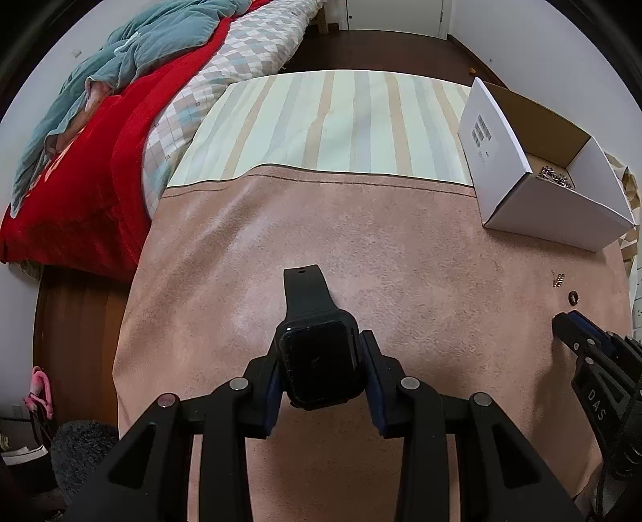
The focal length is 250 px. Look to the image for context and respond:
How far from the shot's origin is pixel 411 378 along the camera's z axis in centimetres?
7.7

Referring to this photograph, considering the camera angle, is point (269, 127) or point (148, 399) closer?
point (148, 399)

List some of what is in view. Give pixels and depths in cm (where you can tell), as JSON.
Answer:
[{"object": "black smartwatch", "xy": [319, 366], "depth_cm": 8.8}, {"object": "pink mat", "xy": [361, 249], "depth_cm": 16.4}, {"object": "striped cloth", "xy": [321, 121], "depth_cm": 20.9}, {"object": "metal chain", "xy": [556, 177]}]

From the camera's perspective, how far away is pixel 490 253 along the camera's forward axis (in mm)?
153

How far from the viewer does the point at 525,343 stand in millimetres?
129

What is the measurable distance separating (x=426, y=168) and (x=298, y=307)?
162mm

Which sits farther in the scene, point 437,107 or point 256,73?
point 256,73

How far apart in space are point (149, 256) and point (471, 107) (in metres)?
0.317

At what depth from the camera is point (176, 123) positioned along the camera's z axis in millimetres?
211

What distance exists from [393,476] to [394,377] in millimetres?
100

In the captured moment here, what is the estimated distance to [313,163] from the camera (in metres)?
0.191

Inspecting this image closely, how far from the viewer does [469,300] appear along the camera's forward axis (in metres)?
0.145

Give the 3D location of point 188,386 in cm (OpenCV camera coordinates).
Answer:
(-9.5, 8.1, 14.2)

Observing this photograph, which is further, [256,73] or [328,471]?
[256,73]

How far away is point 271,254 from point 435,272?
11.4cm

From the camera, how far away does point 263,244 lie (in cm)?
17.1

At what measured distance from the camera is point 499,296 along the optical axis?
5.62 inches

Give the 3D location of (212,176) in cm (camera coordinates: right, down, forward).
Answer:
(-10.3, -8.9, 20.0)
